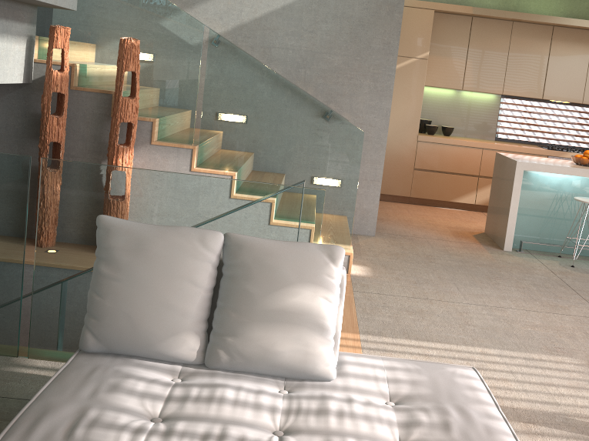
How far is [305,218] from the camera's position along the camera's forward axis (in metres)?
3.20

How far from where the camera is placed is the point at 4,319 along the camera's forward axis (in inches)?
132

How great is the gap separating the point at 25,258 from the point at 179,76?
1714mm

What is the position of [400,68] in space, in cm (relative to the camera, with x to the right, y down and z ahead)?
(133, -190, 836)

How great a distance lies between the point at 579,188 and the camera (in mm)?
6723

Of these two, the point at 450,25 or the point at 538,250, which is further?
the point at 450,25

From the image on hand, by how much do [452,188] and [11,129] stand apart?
213 inches

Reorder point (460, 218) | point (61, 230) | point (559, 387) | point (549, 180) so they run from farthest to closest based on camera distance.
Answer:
point (460, 218)
point (549, 180)
point (559, 387)
point (61, 230)

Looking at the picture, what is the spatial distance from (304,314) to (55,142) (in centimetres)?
333

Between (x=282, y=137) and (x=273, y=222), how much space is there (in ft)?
7.00

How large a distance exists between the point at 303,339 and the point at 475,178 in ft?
21.6

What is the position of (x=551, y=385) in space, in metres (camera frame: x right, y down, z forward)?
(1.38, 0.88, 3.71)

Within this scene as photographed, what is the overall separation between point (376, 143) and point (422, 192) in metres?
2.33

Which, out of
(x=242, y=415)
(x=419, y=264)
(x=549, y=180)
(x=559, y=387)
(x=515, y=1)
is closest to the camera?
(x=242, y=415)

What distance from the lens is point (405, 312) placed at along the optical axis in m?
4.61

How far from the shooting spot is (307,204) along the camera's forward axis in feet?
10.5

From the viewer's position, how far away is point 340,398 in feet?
7.99

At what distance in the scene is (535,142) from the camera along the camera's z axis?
9.22 metres

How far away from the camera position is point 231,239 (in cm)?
263

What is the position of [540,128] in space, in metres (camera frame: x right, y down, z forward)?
(3.39, -1.27, 9.20)

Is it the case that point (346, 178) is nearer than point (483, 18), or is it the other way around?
point (346, 178)

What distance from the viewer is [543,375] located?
3.83 meters
